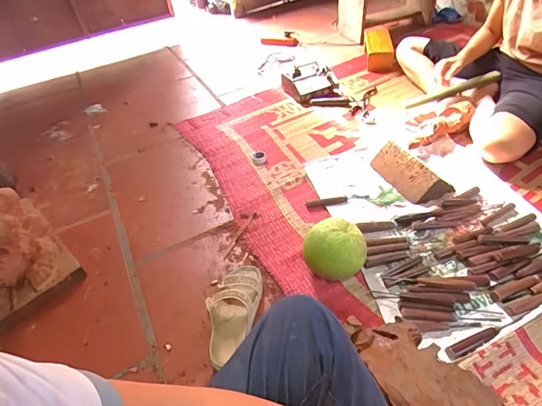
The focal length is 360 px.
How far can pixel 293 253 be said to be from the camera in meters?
0.87

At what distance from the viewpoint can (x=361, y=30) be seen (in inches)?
64.85

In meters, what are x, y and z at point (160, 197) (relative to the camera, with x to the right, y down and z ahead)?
(-0.336, -0.018, 1.085)

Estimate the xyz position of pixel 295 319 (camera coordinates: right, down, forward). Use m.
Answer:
(0.032, 0.152, 0.462)

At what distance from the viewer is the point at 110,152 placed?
1.29m

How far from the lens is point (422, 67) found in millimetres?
1369

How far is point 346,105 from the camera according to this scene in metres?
1.29

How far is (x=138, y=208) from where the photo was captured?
106.9cm

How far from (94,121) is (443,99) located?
1356 mm

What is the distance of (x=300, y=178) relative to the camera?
3.461 ft

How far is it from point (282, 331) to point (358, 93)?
111.4cm

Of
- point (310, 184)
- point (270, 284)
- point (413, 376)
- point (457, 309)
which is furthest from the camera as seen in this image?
point (310, 184)

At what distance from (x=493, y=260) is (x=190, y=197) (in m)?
0.80

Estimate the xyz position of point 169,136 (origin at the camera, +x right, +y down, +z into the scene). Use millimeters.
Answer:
(-378, -249, 1333)

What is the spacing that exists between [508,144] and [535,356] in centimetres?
52.7

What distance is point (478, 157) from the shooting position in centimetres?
99.6

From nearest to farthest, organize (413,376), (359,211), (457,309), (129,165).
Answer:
(413,376), (457,309), (359,211), (129,165)

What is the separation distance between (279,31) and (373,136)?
3.899 feet

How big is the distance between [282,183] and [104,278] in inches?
21.17

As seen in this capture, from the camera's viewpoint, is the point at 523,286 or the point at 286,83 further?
the point at 286,83

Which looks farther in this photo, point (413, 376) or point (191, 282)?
point (191, 282)

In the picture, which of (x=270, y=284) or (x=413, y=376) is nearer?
(x=413, y=376)

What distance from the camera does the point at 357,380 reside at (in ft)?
1.47
